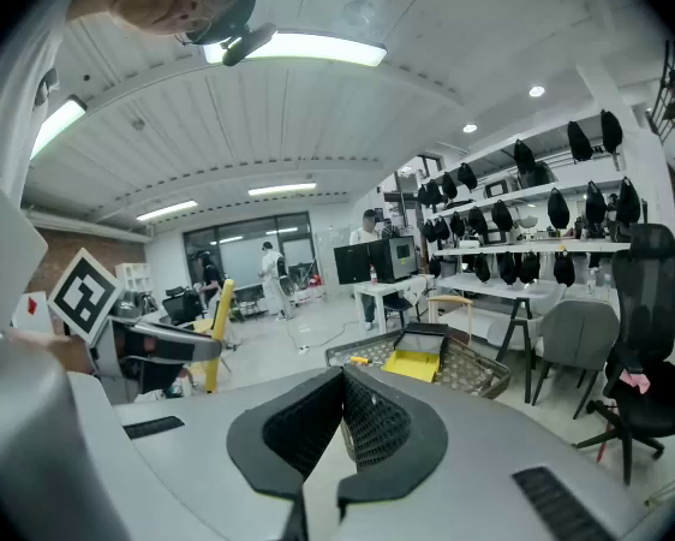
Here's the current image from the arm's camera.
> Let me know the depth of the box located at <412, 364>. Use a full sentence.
The z-distance from the camera to the box located at <412, 364> is 67 cm.
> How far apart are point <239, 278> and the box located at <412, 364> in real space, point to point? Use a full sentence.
Measured in 3D, the distance from point <239, 278> to the box located at <412, 364> is 488 cm.
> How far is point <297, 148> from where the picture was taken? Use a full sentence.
The range from the camera to point <297, 148> is 249 cm.
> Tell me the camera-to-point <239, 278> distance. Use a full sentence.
The estimated depth of point <239, 278> from the camera is 455 cm.
